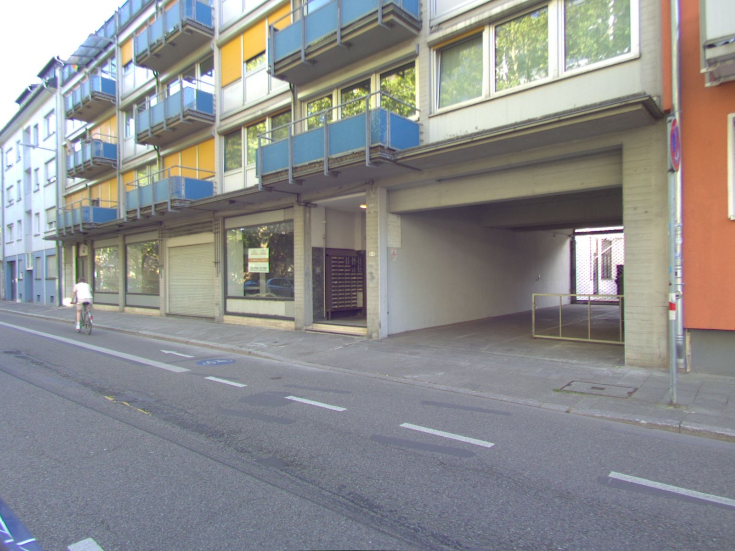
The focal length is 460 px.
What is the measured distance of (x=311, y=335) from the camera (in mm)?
11312

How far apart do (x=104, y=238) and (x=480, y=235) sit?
17291mm

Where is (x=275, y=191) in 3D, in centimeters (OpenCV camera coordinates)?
(-232, -207, 1149)

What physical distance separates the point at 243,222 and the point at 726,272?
37.9ft

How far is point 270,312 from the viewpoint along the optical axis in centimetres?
1305

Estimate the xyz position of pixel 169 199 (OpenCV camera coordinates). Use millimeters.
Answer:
(-6034, -2268, 13796)

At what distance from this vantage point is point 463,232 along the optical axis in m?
13.4

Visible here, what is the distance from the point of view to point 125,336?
526 inches

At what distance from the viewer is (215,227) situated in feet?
48.2

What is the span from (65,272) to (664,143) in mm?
28040

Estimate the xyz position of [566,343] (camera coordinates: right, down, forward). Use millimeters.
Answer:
(3881, 1286, 9078)

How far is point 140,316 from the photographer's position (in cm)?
1861

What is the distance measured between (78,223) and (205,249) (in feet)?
27.2

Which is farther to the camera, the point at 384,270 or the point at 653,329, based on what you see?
the point at 384,270

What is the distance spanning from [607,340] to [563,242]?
469 inches

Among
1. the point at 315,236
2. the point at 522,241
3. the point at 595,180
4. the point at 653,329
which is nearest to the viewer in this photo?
the point at 653,329

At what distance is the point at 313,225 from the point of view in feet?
39.9

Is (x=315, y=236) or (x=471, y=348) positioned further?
(x=315, y=236)

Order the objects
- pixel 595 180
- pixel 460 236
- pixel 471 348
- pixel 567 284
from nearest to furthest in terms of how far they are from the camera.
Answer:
pixel 595 180 < pixel 471 348 < pixel 460 236 < pixel 567 284

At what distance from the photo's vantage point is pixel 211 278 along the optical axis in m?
15.1

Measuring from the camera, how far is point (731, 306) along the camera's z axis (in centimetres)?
615

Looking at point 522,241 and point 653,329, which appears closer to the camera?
point 653,329

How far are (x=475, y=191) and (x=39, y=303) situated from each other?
1184 inches
